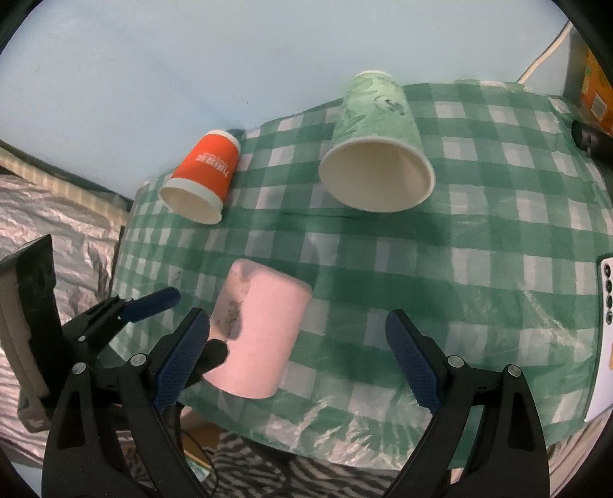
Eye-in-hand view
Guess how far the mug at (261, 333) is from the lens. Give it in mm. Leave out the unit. 148
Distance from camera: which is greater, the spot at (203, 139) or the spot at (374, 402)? spot at (203, 139)
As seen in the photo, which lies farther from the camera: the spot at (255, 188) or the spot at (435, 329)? spot at (255, 188)
